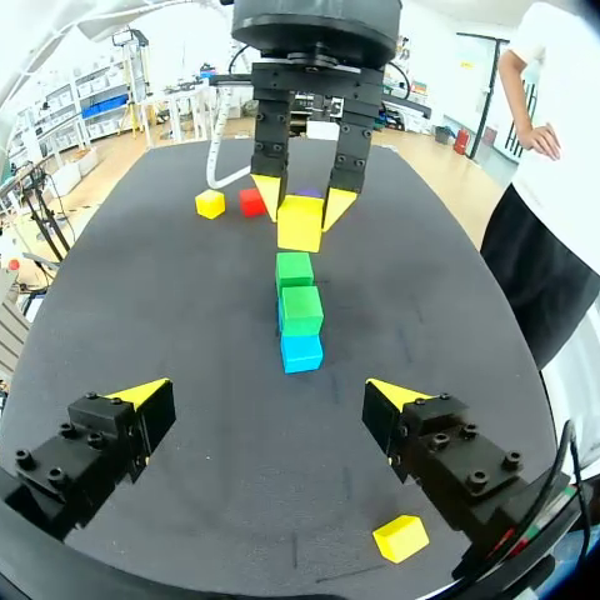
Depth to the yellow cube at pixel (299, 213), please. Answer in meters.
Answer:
0.179 meters
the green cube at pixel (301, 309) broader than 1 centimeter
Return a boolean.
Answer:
true
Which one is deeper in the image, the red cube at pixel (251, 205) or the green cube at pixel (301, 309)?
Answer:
the red cube
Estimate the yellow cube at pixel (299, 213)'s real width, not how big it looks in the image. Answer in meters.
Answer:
0.031 meters
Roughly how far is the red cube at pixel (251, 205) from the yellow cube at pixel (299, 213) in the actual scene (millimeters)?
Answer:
203 millimeters
